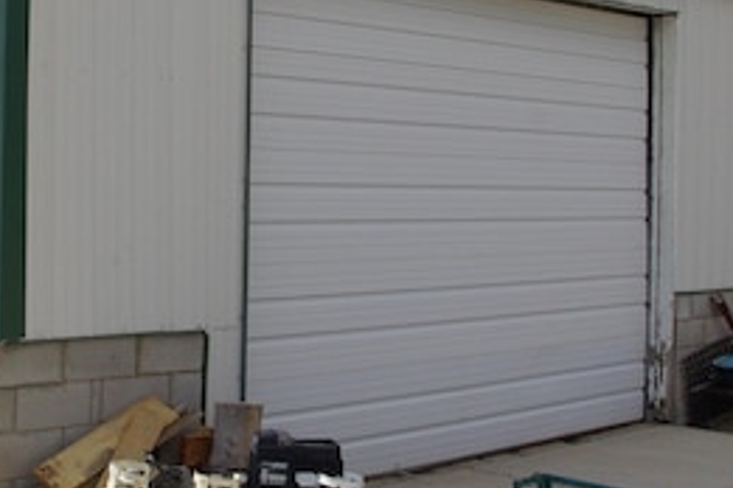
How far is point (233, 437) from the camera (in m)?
6.78
